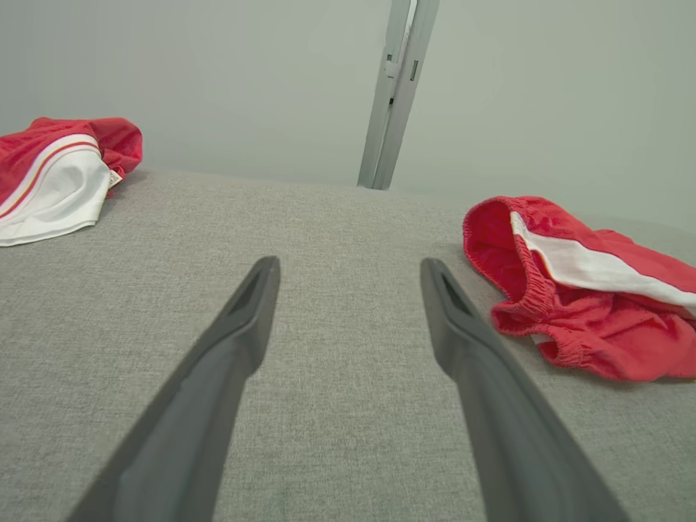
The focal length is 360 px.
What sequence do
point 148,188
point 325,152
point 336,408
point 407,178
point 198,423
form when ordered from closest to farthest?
point 198,423 → point 336,408 → point 148,188 → point 325,152 → point 407,178

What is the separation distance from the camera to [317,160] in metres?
0.732

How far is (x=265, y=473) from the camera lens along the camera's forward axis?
0.556 feet

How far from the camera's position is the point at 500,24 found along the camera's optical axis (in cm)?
62.0

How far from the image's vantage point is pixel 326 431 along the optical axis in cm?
19.0

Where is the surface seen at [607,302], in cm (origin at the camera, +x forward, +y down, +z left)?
(27.3, 3.2, -19.9)

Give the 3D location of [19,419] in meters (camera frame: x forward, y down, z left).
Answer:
(0.165, 0.078, 0.162)

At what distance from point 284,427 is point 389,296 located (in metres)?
0.126

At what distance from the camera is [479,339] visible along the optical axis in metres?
0.079

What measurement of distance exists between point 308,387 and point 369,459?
0.050 m

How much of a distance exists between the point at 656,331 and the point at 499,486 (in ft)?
0.993

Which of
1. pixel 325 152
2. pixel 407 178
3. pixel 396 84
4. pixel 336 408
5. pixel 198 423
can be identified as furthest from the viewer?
pixel 407 178

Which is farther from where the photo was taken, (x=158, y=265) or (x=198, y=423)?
(x=158, y=265)

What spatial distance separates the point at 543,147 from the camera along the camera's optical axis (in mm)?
770

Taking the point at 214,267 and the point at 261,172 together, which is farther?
the point at 261,172

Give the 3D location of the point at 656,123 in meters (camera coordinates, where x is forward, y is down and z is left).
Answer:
(0.764, -0.305, -0.684)

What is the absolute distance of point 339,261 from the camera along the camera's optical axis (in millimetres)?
302

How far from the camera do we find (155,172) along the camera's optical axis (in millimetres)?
404

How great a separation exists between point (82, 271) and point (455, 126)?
2.274 feet

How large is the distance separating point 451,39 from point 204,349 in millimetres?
729

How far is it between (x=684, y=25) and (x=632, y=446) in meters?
0.865

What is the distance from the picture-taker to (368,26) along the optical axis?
23.61 inches

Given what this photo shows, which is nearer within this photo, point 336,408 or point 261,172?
point 336,408
